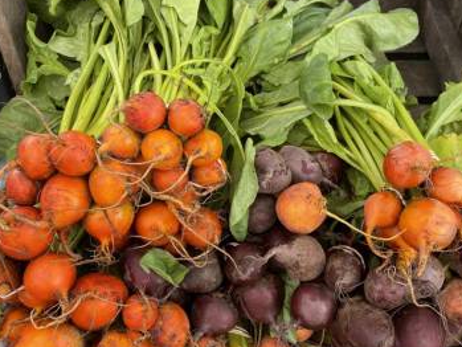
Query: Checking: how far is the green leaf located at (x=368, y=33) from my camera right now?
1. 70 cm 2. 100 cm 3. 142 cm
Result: 2
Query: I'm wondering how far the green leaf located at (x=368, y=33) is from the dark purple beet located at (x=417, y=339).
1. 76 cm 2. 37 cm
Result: 2
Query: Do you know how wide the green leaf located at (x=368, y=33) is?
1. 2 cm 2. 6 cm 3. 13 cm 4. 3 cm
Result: 2
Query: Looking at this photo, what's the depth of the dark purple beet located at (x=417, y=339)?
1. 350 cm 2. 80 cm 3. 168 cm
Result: 2
